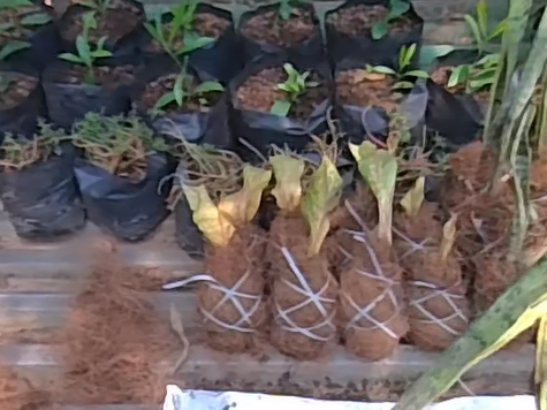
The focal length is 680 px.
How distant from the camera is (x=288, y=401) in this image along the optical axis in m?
0.80

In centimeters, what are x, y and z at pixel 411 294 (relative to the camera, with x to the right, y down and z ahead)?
(16.7, 10.8, 82.5)

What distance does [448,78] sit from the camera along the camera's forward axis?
103.5cm

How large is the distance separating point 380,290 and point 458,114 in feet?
1.11

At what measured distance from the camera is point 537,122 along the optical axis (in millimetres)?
854

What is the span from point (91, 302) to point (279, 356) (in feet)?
0.80

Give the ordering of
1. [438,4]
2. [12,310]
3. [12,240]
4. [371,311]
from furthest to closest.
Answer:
[438,4] → [12,240] → [12,310] → [371,311]

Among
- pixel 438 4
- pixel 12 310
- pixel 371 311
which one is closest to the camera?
pixel 371 311

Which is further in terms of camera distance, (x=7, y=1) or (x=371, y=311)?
(x=7, y=1)

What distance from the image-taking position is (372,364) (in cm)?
82.7

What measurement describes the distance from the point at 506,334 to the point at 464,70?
67.9cm

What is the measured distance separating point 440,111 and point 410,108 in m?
0.04

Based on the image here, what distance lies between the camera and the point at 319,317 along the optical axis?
31.70 inches

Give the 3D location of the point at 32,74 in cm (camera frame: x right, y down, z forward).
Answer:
(-38.2, -20.7, 107.4)

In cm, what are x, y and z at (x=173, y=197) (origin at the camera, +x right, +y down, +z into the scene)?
(-13.7, -1.0, 92.7)

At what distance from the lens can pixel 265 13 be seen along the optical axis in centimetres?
116.3

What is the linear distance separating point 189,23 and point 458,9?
0.58 metres

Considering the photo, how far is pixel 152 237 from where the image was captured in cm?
103.5

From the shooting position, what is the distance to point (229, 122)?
1018 mm

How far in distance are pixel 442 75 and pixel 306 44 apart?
0.712 ft

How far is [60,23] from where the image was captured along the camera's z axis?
112.3 centimetres

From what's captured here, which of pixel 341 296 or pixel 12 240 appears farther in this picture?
pixel 12 240

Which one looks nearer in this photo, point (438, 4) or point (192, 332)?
point (192, 332)
